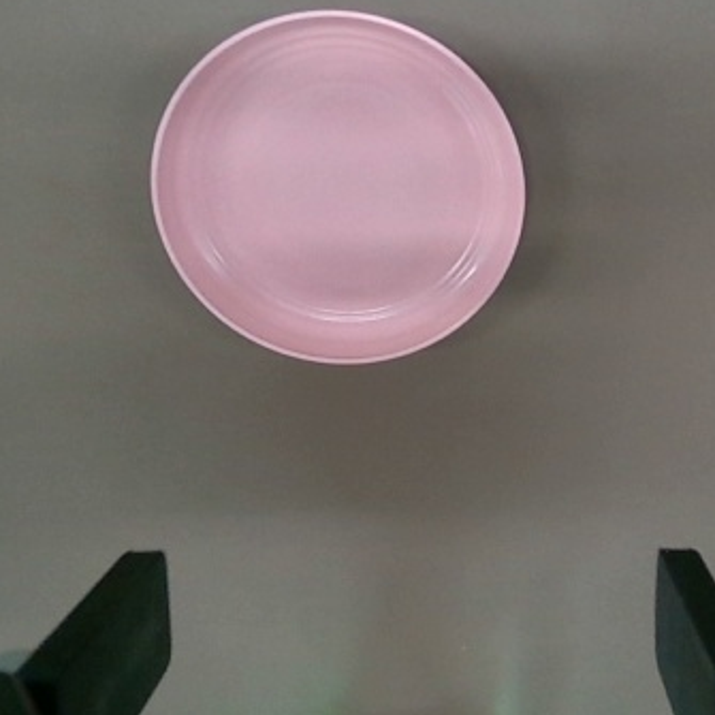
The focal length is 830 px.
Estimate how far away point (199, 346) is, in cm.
50.1
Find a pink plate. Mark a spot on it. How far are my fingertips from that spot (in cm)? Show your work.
Where the fingertips would meet: at (415, 567), depth ≈ 16.4 cm
Pink plate: at (340, 165), depth ≈ 46.0 cm
Ahead = object depth - fingertip depth = 46.0 - 16.4 = 29.6 cm
Right of the fingertips ≈ -6.0 cm
Down from the fingertips ≈ -11.2 cm
Total distance = √(ahead² + right² + down²) = √(29.6² + (-6.0)² + (-11.2)²) = 32.2 cm
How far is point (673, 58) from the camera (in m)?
0.446
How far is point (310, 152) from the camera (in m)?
0.456
